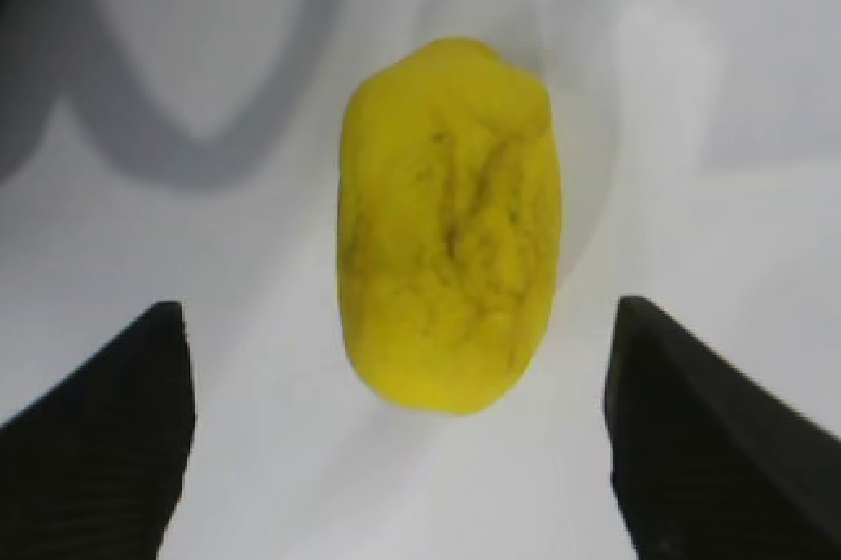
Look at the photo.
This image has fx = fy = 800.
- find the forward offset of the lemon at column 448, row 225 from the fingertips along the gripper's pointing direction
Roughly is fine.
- roughly 2 centimetres
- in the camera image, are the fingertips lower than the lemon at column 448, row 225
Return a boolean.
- true
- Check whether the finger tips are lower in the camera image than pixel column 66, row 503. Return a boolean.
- false
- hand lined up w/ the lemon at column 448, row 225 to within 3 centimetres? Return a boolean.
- true
